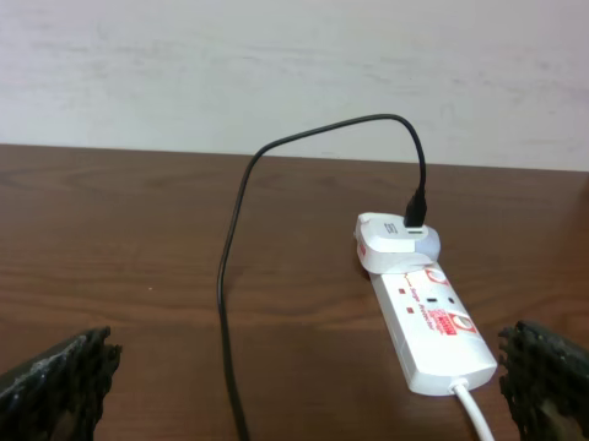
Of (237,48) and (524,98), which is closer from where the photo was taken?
(237,48)

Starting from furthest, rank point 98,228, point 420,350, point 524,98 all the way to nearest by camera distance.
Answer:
point 524,98, point 98,228, point 420,350

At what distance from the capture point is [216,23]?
0.522 metres

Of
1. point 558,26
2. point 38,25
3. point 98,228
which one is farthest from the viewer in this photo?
point 558,26

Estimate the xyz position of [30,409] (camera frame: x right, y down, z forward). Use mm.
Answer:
(-48, 34, 72)

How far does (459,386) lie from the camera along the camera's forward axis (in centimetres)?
26.9

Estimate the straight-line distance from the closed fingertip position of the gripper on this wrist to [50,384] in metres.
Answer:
0.051

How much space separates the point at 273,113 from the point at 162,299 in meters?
0.342

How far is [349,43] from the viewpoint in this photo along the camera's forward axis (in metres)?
0.544

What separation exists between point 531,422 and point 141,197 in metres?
0.471

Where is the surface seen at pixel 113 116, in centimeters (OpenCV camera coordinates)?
(-26.0, -14.9, 57.3)

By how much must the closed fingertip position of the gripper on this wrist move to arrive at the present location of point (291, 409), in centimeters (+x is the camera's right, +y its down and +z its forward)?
(-0.3, 9.0, 16.7)

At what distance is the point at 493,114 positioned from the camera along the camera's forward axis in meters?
0.608

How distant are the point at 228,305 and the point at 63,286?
146mm

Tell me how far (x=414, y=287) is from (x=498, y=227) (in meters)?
0.217

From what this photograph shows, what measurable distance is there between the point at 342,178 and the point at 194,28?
0.283 meters

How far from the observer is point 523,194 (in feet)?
1.875

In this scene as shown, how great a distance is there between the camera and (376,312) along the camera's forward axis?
0.344 meters

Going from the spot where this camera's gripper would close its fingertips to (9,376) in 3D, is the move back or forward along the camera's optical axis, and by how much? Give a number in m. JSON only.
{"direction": "back", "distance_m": 0.021}

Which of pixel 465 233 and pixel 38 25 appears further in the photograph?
pixel 38 25

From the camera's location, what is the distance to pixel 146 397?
0.263 m

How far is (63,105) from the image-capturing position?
0.562 m

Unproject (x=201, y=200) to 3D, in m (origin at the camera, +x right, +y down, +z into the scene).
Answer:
(-0.113, -0.025, 0.489)

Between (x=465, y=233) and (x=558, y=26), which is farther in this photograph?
(x=558, y=26)

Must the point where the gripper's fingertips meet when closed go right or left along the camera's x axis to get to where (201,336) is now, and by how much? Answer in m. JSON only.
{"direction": "left", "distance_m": 0.072}

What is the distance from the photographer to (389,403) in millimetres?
270

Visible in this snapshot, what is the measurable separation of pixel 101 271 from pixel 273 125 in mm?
330
